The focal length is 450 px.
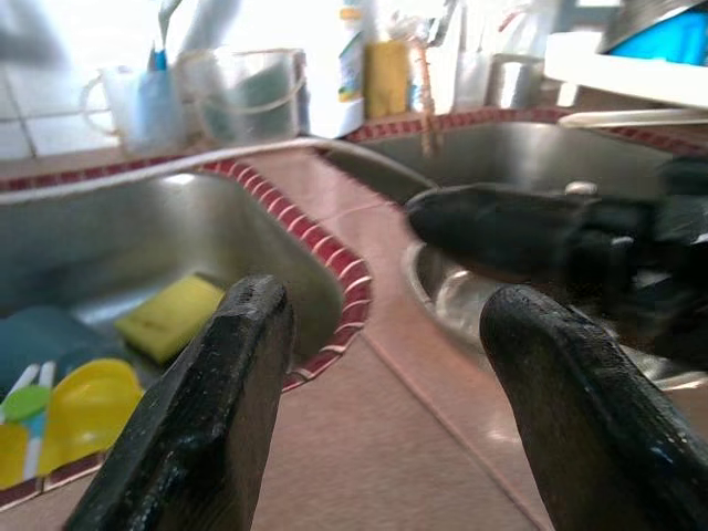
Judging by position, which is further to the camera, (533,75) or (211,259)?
(533,75)

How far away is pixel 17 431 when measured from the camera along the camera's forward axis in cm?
26.8

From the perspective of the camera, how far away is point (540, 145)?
0.663 metres

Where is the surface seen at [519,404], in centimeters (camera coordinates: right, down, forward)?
(3.2, 2.8, 8.9)

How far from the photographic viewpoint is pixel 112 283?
45.3 cm

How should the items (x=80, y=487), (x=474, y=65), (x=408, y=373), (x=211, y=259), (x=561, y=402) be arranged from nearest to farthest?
(x=561, y=402) < (x=80, y=487) < (x=408, y=373) < (x=211, y=259) < (x=474, y=65)

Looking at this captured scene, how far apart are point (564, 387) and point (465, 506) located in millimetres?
98

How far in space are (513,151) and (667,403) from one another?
672mm

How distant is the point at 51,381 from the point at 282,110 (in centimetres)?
30.5

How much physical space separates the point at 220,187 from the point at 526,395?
40.3 cm

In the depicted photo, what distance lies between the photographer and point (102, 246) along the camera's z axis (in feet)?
1.417

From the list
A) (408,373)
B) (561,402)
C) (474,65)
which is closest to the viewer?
(561,402)

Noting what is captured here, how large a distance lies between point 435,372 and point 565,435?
0.430ft

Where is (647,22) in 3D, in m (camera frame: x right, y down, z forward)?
(0.398, -0.331, 0.613)

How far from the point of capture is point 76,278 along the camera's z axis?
0.432m

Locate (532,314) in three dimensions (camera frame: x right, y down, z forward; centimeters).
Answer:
(3.3, 1.0, 8.6)

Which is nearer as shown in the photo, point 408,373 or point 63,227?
point 408,373

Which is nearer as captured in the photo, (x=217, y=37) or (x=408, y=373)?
(x=408, y=373)

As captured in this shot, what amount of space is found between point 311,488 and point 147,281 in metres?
0.384

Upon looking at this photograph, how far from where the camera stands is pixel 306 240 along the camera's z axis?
0.319 m

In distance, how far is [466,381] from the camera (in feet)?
0.640

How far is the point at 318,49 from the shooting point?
1.518ft

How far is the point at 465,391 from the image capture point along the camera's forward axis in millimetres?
190
